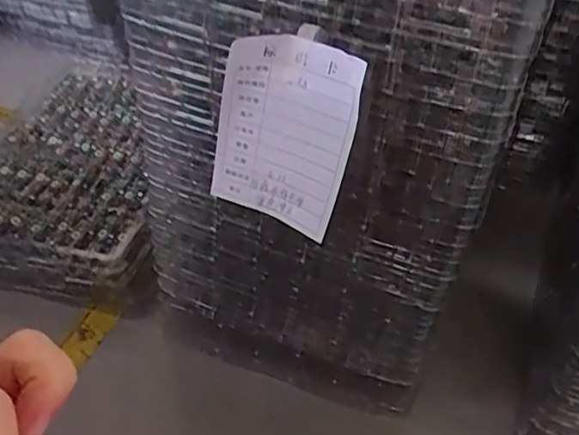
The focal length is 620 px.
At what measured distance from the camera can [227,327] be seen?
27.06 inches

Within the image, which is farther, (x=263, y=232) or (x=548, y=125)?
(x=548, y=125)

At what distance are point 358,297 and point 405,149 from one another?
17.8cm

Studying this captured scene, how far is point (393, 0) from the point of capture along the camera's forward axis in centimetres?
37.4

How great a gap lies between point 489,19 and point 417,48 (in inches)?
1.91

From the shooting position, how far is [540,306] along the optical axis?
2.647ft

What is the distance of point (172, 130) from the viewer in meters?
0.53

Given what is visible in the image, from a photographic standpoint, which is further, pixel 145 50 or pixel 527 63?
pixel 145 50

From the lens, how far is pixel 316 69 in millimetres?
427

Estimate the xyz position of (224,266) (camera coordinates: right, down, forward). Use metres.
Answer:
(-0.067, 0.051, 0.632)

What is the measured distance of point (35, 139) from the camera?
89.8cm

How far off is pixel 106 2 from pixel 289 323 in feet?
2.40

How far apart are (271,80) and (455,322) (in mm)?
565

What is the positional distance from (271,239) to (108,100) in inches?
20.52

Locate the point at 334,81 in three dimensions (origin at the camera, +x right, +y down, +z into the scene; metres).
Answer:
(0.031, -0.094, 0.424)

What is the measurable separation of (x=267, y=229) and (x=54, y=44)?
784mm

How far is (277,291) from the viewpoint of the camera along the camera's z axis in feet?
2.04

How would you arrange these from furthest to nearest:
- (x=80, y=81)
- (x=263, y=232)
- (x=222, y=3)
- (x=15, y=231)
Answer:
(x=80, y=81), (x=15, y=231), (x=263, y=232), (x=222, y=3)

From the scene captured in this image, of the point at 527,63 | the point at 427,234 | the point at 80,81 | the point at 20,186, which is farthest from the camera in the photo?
the point at 80,81

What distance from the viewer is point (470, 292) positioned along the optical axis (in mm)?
875

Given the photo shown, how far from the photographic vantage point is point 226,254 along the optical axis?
0.62 meters

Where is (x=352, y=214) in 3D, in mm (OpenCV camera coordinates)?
(53, -3, 519)

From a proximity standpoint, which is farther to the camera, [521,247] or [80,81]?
[80,81]
